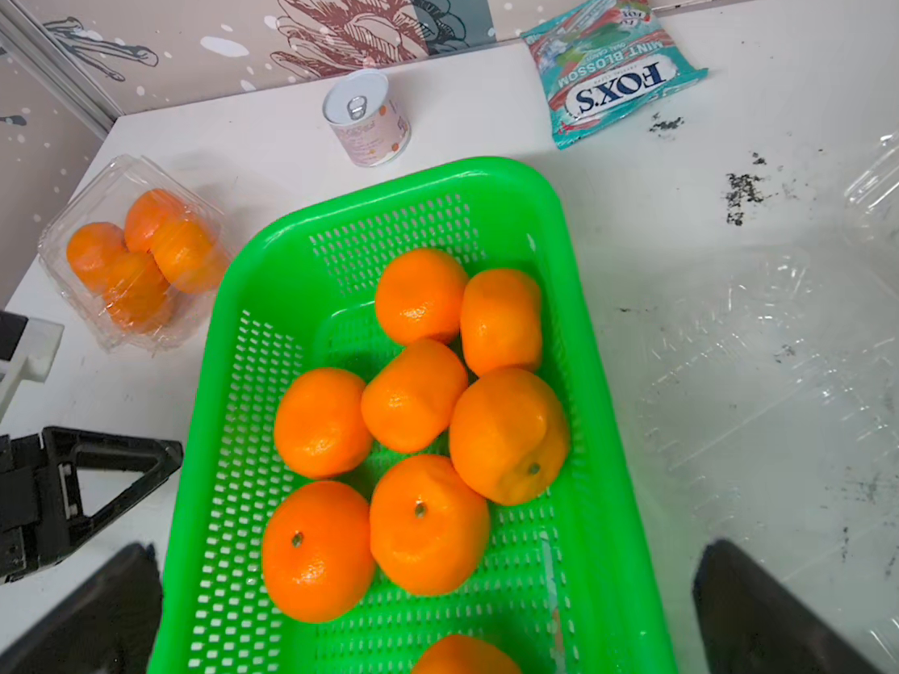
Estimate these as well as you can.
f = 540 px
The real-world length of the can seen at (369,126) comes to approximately 94 millimeters.
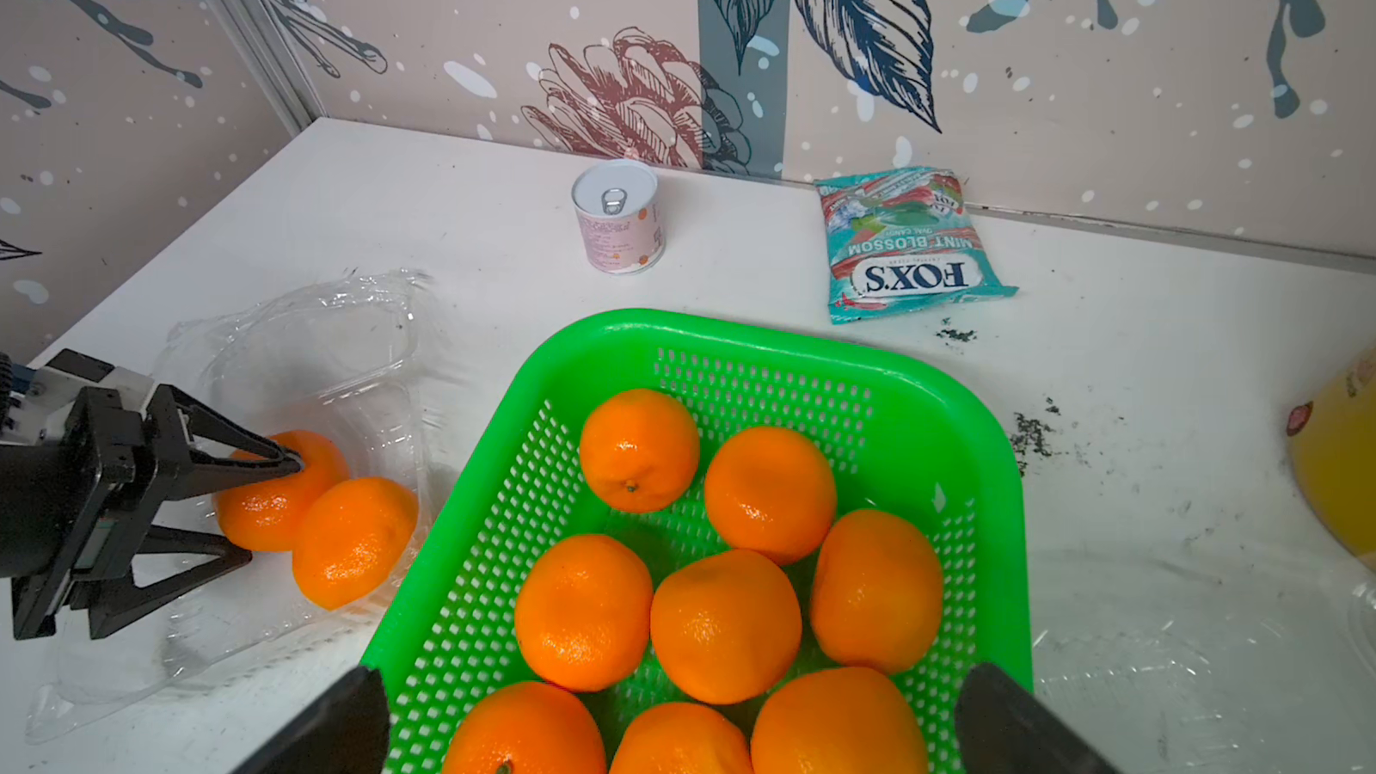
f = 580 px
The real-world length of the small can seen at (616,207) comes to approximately 93 millimeters.
